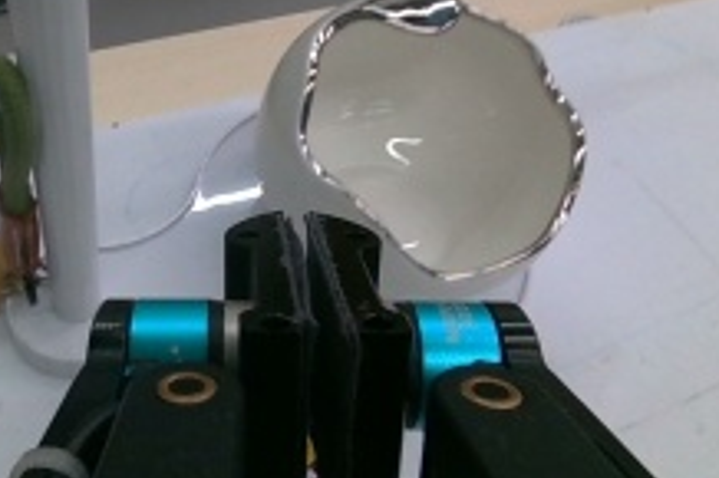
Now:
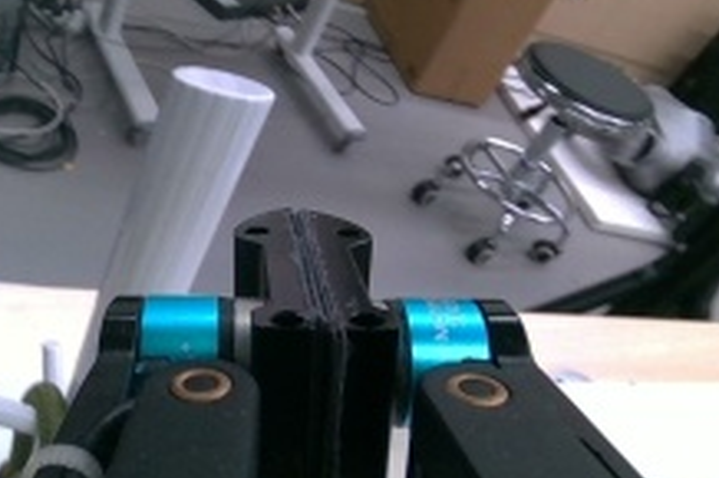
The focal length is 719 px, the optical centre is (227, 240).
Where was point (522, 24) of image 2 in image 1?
out of view
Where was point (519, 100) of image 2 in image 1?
out of view
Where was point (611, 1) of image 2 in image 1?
out of view
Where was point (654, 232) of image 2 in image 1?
out of view
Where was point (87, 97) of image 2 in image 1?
out of view
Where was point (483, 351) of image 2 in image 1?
on the gripper
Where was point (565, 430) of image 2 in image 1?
on the gripper
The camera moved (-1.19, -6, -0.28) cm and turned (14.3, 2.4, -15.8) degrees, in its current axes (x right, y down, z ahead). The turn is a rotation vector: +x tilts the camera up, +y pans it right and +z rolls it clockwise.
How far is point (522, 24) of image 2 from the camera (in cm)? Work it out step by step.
In image 1: out of view, so can't triangulate
Depth ~ 218.7 cm
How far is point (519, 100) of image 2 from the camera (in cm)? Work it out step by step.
In image 1: out of view, so can't triangulate
Depth ~ 246.5 cm
